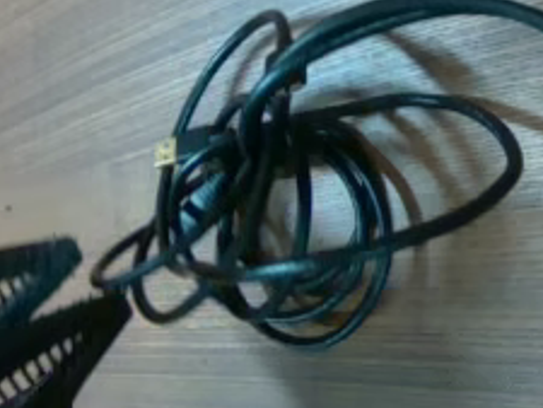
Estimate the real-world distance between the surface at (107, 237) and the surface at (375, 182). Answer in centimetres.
It comes to 20.1cm.
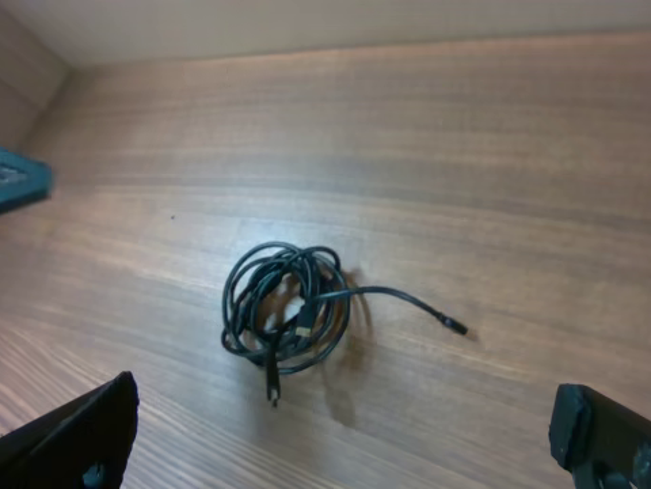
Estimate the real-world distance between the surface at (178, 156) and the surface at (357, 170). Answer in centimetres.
It comes to 30.3cm.
